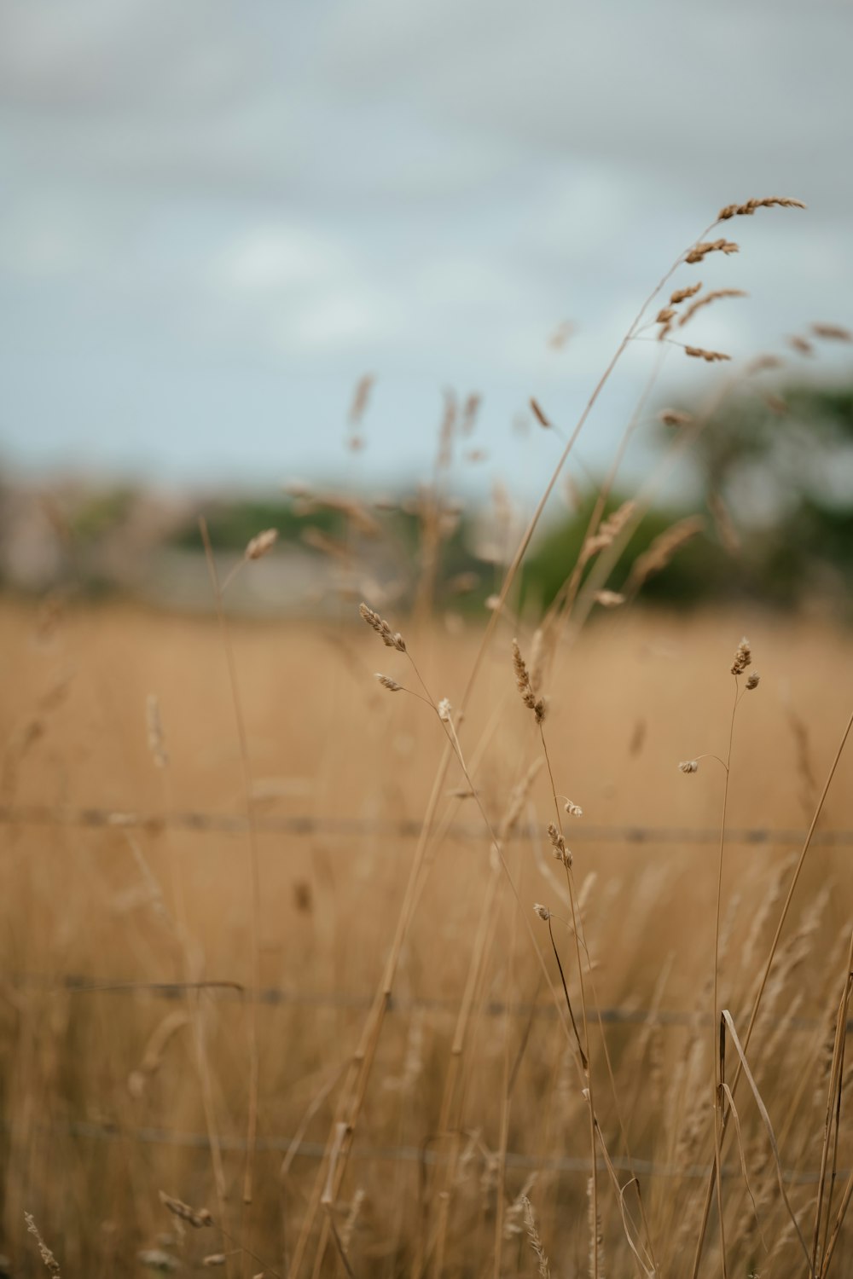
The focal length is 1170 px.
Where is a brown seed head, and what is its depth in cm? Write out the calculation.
Position in the image: (757, 205)
Endpoints: (716, 215), (801, 199)
Span in the image = √((801 − 716)² + (215 − 199)²) = 86 px
True span ≈ 3.3 cm
Depth = focal length × true span / span in the image = 1170 × 3.3 / 86 = 44.9 cm
